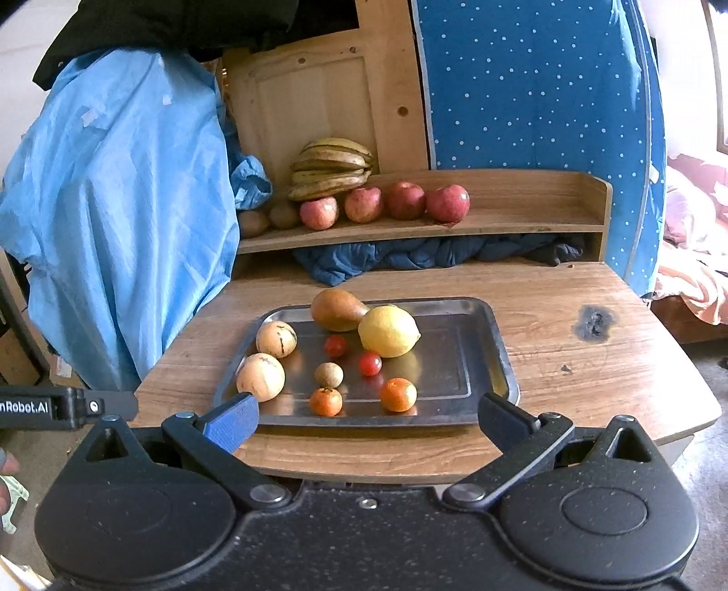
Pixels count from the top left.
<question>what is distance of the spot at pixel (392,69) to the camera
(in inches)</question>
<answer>18.0</answer>
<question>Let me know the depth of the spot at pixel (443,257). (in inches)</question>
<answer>20.6</answer>
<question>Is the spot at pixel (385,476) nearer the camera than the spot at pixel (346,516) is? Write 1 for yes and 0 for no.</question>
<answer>0</answer>
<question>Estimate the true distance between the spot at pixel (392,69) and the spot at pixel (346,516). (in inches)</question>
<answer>23.7</answer>
